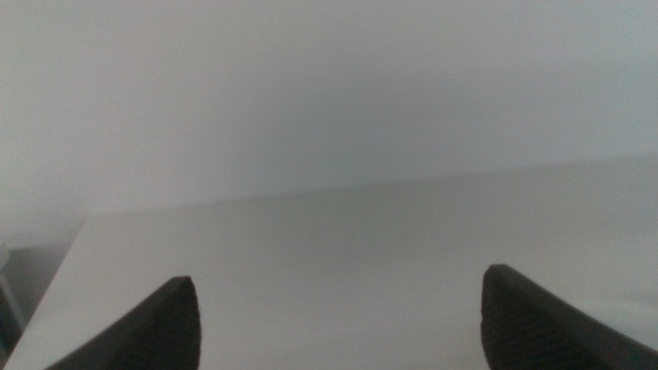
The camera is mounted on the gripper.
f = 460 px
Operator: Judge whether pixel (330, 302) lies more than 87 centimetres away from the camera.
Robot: No.
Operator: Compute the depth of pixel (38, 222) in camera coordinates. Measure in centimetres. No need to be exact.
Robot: The distance from the camera to pixel (38, 222) is 67 centimetres.
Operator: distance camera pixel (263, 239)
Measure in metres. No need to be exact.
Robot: From where the picture was taken, pixel (263, 239) is about 0.58 metres away.
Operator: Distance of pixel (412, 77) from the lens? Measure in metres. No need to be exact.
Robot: Pixel (412, 77) has a depth from the camera of 0.62 metres.
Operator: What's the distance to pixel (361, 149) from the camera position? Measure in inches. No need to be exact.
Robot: Pixel (361, 149) sits 26 inches from the camera.
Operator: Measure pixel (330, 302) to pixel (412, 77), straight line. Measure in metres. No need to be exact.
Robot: The 3D distance between pixel (330, 302) and pixel (412, 77) comes to 0.33 metres.
